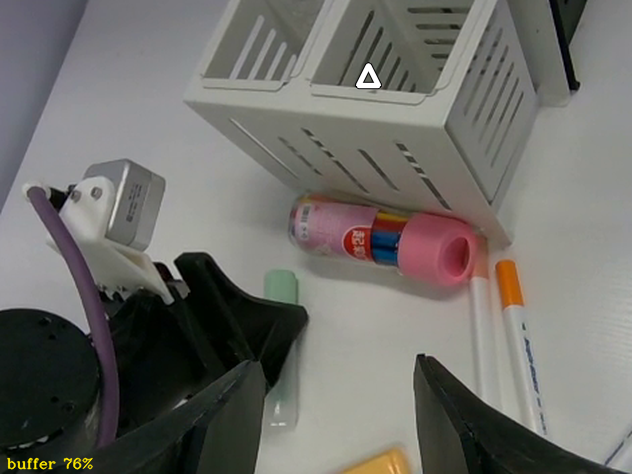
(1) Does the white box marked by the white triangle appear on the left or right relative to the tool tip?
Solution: right
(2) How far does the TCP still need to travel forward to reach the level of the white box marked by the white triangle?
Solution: around 21.5 cm
